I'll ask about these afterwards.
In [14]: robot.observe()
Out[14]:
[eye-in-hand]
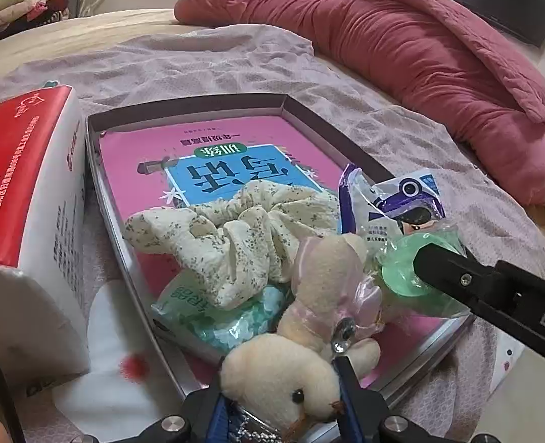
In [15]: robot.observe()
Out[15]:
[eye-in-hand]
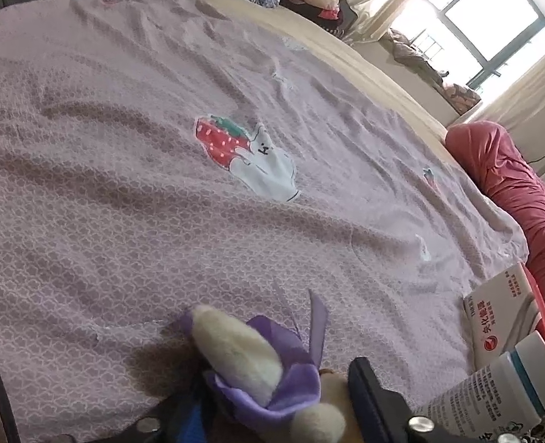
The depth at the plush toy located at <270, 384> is 8.7 cm.
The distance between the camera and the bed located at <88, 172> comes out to 12.1 cm.
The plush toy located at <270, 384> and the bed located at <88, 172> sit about 11.6 cm from each other.
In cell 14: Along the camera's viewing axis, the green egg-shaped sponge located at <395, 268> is 14.6 cm out.
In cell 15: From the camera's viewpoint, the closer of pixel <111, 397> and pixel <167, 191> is pixel <111, 397>.
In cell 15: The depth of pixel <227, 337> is 9.4 cm.
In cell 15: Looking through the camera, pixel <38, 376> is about 7.0 cm away.
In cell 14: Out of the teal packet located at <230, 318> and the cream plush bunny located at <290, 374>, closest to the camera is the cream plush bunny.
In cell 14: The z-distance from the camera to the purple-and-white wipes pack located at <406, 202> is 20.1 cm.
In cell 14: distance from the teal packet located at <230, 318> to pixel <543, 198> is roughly 66.5 cm
